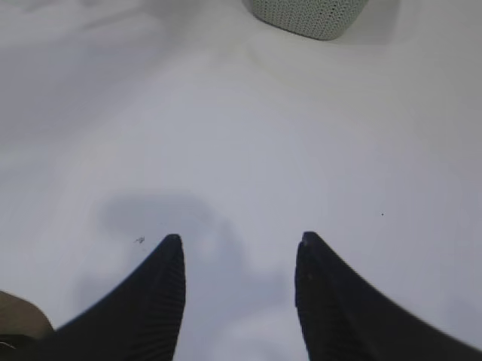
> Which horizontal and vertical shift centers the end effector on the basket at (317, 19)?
Before approaching the basket at (317, 19), the arm must first move 95 mm to the right and 51 mm up.
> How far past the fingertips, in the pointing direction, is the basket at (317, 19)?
Ignoring sideways offset, the basket at (317, 19) is ahead of the fingertips along the approach axis by 348 mm.
